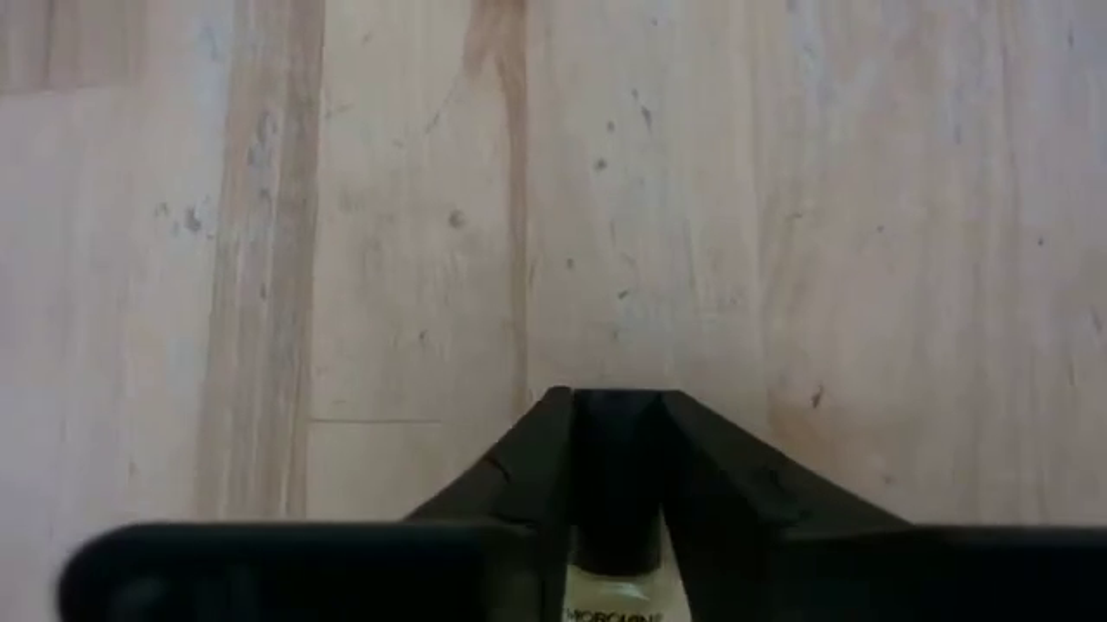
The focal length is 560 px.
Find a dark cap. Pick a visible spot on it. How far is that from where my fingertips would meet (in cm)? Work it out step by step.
Where the fingertips would meet: pixel (610, 407), depth ≈ 10.9 cm
Dark cap: pixel (616, 448), depth ≈ 9.2 cm
Ahead = object depth - fingertip depth = 9.2 - 10.9 = -1.7 cm
Right of the fingertips ≈ -0.1 cm
Down from the fingertips ≈ 0.4 cm
Total distance = sqrt(ahead^2 + right^2 + down^2) = sqrt((-1.7)^2 + (-0.1)^2 + 0.4^2) = 1.7 cm
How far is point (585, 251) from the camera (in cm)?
10.4
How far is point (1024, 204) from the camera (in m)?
0.10
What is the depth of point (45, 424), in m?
0.11
